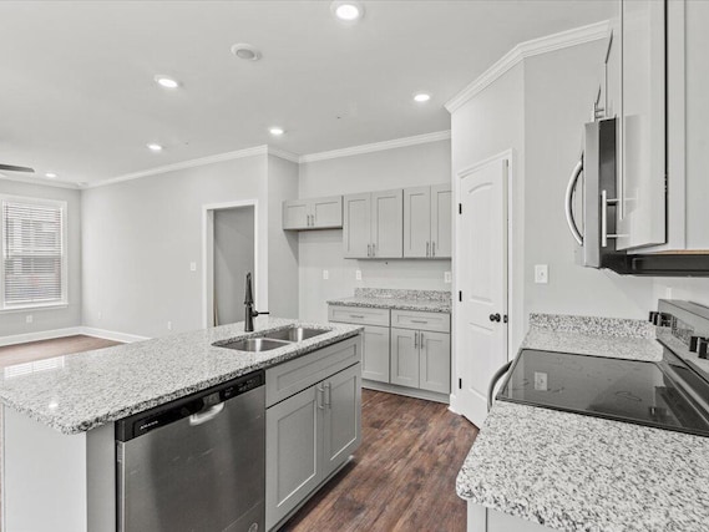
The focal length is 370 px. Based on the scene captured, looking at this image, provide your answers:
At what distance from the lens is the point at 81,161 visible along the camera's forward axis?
203 inches

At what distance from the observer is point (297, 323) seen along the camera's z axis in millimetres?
2566

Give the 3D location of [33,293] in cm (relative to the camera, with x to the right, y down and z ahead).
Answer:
(-537, 46, 620)

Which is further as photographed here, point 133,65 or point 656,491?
point 133,65

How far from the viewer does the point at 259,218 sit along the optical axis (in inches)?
180

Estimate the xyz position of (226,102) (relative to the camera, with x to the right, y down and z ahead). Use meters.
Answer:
(-1.15, -1.46, 3.30)

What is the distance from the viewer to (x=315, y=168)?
4899mm

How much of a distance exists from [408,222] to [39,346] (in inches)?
241

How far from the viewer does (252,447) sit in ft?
5.21

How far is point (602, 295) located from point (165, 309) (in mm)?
5518

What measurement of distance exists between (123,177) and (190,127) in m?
2.97

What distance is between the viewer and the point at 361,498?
2.10m

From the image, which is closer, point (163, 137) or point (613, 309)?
point (613, 309)

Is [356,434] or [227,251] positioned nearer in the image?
[356,434]

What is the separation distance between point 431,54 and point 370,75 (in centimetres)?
50

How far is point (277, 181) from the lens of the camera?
15.3 feet

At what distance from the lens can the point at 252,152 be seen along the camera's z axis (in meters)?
4.64

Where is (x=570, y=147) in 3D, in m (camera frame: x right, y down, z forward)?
(1.34, -0.74, 2.27)

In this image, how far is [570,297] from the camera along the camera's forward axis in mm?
2285

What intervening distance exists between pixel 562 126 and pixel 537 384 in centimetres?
181

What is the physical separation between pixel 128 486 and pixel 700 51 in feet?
5.44

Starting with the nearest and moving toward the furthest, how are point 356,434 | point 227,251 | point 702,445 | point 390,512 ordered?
point 702,445 < point 390,512 < point 356,434 < point 227,251

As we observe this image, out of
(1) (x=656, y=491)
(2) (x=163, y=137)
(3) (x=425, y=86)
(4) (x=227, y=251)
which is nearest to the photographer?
(1) (x=656, y=491)
